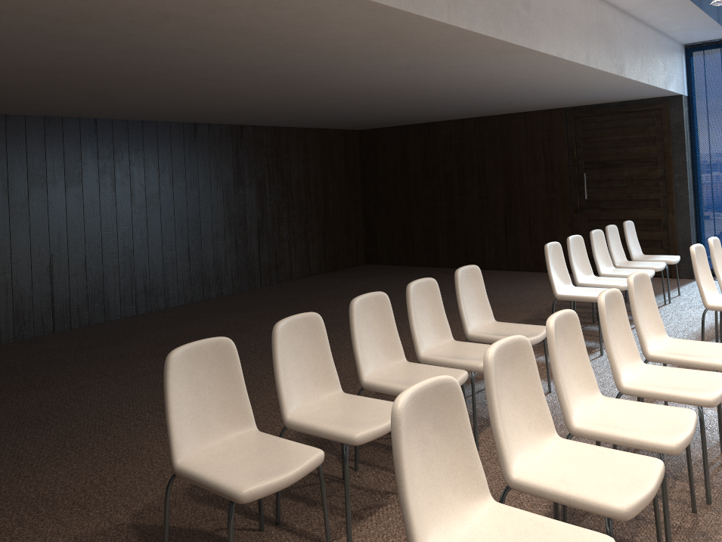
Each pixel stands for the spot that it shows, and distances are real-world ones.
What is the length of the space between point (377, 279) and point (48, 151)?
5.05 metres

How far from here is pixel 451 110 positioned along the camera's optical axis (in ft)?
30.1

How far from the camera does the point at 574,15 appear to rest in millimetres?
5440

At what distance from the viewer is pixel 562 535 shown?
6.95ft

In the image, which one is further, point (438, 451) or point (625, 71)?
point (625, 71)

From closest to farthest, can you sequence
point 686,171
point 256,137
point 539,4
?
point 539,4 → point 686,171 → point 256,137

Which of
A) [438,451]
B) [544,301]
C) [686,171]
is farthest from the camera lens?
[686,171]

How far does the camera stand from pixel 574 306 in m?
6.38

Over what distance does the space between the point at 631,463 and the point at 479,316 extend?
232 centimetres

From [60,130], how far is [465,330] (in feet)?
18.0

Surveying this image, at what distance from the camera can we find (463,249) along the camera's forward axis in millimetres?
10951

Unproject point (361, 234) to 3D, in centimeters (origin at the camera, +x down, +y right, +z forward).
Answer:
(-66, 0, 1208)

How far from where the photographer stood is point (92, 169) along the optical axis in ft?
25.8

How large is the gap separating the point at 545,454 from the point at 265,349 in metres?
4.07

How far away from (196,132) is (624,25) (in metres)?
5.64

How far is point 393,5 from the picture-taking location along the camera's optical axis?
335cm

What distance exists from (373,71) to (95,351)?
3.89m

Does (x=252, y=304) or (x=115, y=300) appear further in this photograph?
(x=252, y=304)

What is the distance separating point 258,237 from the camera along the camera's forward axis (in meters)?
10.1

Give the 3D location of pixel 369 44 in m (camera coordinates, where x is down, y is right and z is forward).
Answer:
(-1.51, 0.06, 4.30)

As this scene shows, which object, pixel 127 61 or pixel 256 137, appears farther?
pixel 256 137

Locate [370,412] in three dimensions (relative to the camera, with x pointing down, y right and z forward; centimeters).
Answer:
(65, 4, 326)

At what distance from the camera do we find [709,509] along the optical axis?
3.17 m
